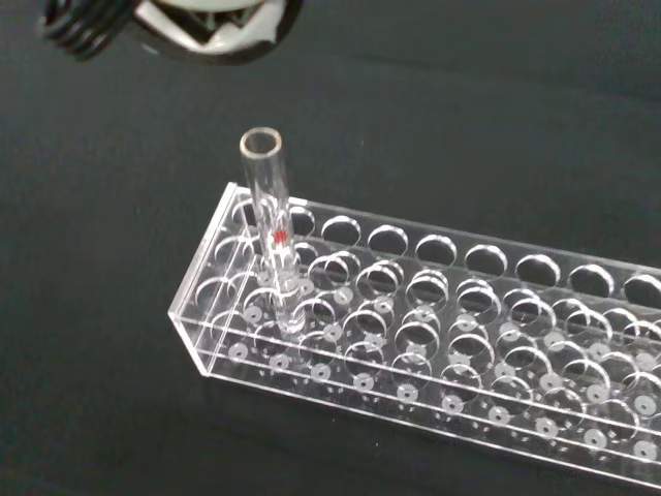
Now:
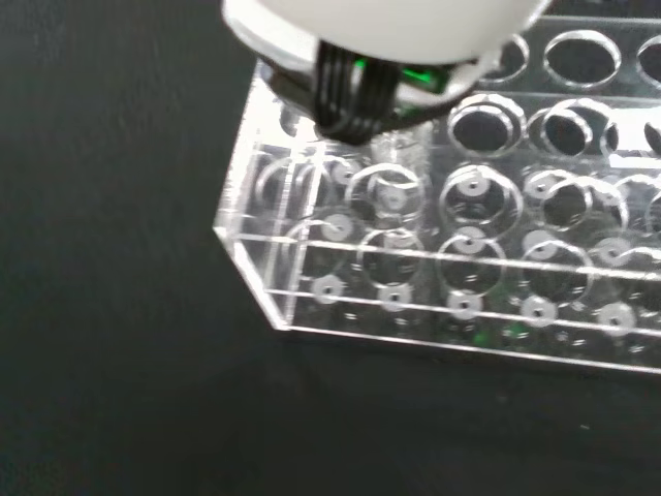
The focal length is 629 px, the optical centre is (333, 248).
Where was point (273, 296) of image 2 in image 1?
[201, 354]
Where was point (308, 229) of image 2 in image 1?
[230, 316]
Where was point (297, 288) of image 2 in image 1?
[218, 351]
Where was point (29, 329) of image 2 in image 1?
[46, 355]
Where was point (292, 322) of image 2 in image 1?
[211, 371]
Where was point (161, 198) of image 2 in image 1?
[144, 281]
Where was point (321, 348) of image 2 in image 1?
[226, 390]
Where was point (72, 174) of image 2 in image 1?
[89, 257]
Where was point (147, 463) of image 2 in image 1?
[107, 447]
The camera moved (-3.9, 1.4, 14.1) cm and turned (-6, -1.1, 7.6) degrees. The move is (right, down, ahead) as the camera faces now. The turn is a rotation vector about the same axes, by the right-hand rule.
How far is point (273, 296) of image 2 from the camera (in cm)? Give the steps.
Same point in image 1: (201, 354)
Lens distortion: small
With the camera's turn undone = (201, 354) rotated by (6, 1.1, -7.6) degrees = (226, 302)
Disparity in x = 226 - 273 = -47 px
Pixels from centre = 226 - 333 = -107 px
Depth = (focal length · move right - pixels from centre · move ahead) / disparity = (629 · (-3.9) - (-107) · 14.1) / (-47) = (-2453.1 - (-1508.7)) / (-47) = -944.4 / (-47) = 20.1 cm
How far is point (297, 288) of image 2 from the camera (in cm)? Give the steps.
Same point in image 1: (218, 351)
Lens distortion: small
With the camera's turn undone = (218, 351) rotated by (6, 1.1, -7.6) degrees = (242, 297)
Disparity in x = 242 - 297 = -55 px
Pixels from centre = 242 - 333 = -91 px
Depth = (focal length · move right - pixels from centre · move ahead) / disparity = (629 · (-3.9) - (-91) · 14.1) / (-55) = (-2453.1 - (-1283.1)) / (-55) = -1170 / (-55) = 21.3 cm
